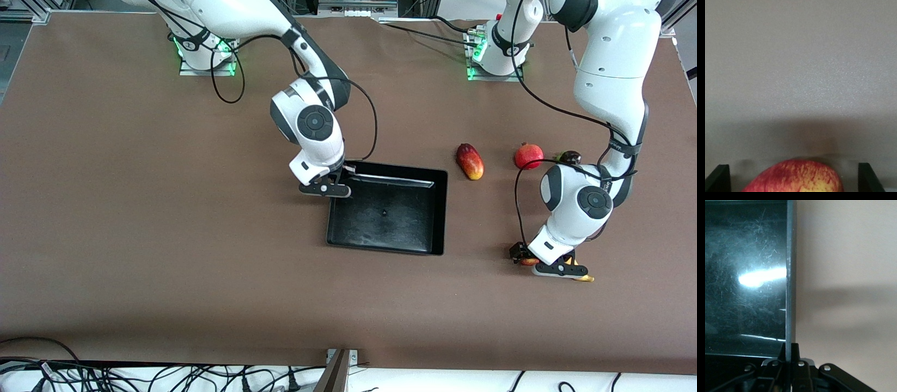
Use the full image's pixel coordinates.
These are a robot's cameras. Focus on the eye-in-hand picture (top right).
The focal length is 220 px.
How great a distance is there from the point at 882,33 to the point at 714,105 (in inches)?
5.64

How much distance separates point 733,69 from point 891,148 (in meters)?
0.135

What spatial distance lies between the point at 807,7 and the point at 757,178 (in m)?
0.130

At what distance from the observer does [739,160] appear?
0.171m

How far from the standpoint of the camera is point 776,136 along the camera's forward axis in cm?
16.9

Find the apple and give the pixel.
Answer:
[788,191]

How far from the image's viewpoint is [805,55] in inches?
6.68

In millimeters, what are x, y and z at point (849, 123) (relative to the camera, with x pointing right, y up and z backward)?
(37, -21, -163)

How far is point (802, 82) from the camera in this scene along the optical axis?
16.9cm

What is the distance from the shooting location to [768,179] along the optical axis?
0.127m

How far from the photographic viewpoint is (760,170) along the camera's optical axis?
0.555 ft

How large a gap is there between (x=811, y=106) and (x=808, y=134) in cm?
2.1

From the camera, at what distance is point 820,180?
0.126m

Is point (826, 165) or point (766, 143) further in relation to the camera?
point (766, 143)

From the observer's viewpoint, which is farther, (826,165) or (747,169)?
(747,169)

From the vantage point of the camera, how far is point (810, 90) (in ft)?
0.551

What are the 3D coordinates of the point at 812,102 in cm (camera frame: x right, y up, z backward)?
(0.9, -0.5, -16.7)
